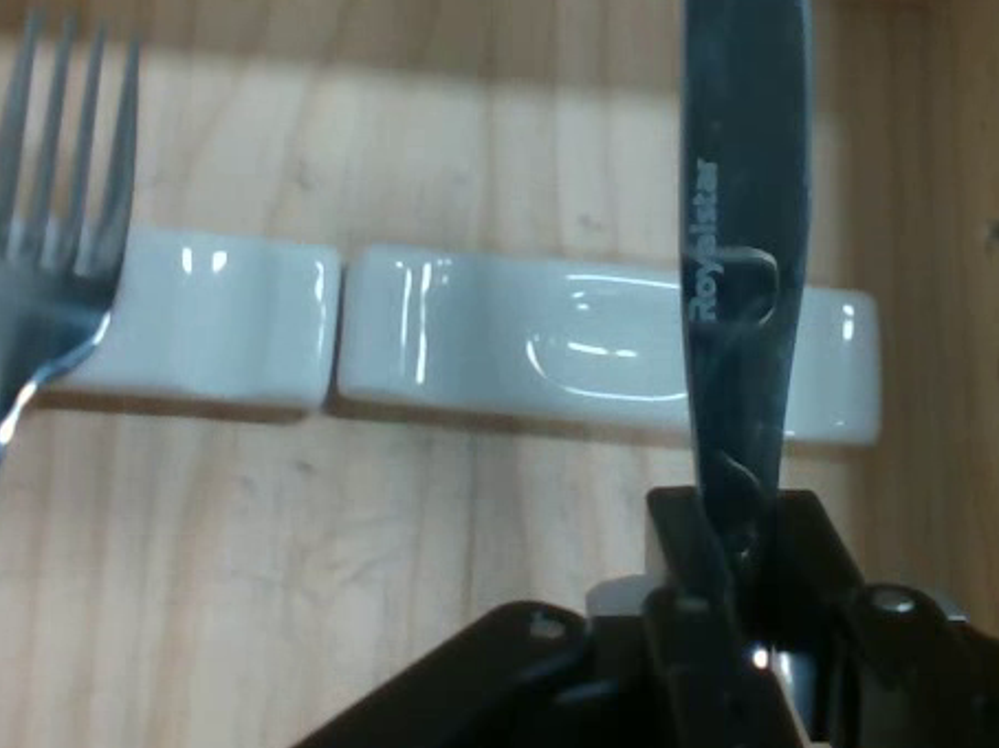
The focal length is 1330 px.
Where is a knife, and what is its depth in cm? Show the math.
Location: (747, 190)
Opposite edges: (683, 189), (808, 191)
Apparent size = √((808 - 683)² + (191 - 189)²) = 125 px
True size ≈ 1.6 cm
Distance from the camera = focal length × true size / apparent size = 1330 × 1.6 / 125 = 17.0 cm
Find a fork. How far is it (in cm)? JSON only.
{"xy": [31, 291], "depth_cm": 25.7}
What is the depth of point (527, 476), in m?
0.28
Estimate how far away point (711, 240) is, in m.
0.17
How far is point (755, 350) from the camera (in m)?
0.17
